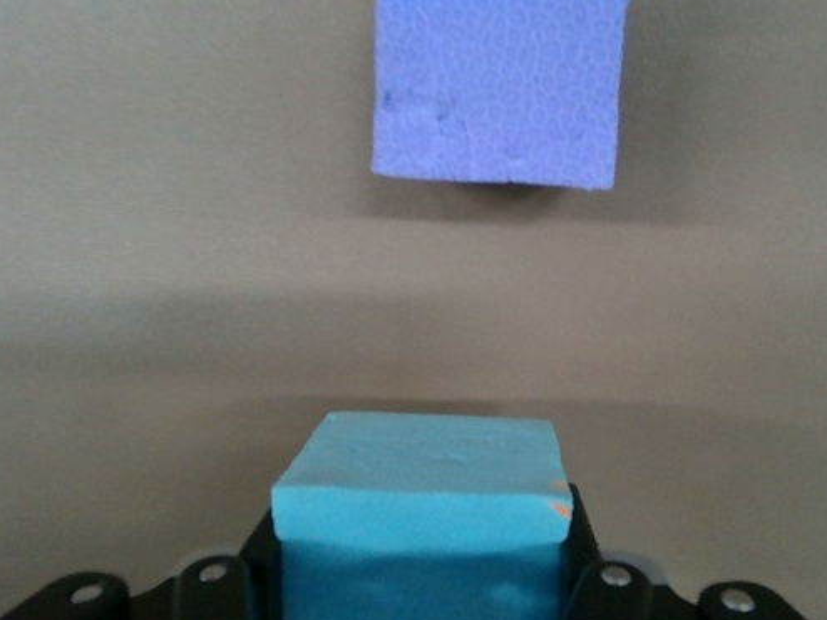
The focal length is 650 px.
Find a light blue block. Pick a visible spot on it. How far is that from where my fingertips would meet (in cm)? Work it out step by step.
Where the fingertips would meet: at (431, 534), depth ≈ 16.4 cm
Light blue block: at (421, 525), depth ≈ 12.8 cm
Forward = object depth - fingertip depth = 12.8 - 16.4 = -3.6 cm
Right of the fingertips ≈ 0.0 cm
Down from the fingertips ≈ -1.5 cm
Straight-line distance = √(forward² + right² + down²) = √((-3.6)² + 0.0² + (-1.5)²) = 3.9 cm
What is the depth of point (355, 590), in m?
0.130
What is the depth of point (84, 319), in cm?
24.4
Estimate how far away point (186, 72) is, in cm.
21.9
